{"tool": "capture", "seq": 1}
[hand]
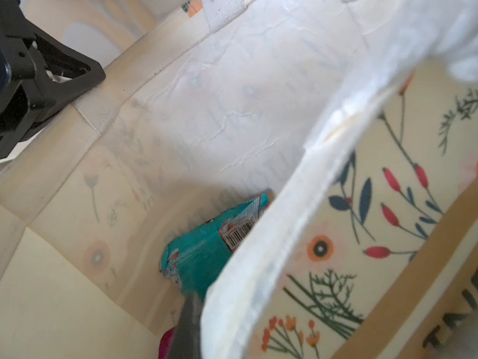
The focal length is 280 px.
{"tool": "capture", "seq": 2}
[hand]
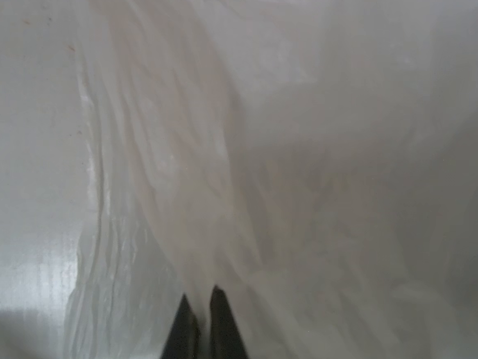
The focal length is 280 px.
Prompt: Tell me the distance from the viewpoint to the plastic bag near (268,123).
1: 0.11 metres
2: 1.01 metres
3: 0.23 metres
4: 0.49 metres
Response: 1

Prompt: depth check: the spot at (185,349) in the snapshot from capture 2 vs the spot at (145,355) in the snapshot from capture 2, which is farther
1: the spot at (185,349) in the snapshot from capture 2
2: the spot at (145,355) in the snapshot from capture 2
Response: 2

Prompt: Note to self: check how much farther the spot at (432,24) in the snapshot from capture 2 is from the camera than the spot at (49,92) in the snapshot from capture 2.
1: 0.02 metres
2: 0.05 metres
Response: 1

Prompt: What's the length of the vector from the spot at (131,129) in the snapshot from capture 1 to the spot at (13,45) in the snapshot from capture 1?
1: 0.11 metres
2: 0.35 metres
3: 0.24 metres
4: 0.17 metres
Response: 1

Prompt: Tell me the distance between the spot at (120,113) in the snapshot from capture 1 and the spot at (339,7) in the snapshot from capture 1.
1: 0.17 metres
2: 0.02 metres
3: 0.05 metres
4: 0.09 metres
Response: 1

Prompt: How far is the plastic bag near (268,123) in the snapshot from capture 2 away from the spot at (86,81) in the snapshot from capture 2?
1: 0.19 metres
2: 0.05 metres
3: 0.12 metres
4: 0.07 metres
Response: 4

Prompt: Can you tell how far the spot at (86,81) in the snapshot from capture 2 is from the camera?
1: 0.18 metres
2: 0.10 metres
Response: 2

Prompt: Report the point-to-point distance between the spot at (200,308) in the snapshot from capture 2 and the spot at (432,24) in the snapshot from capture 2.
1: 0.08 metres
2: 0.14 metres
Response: 2

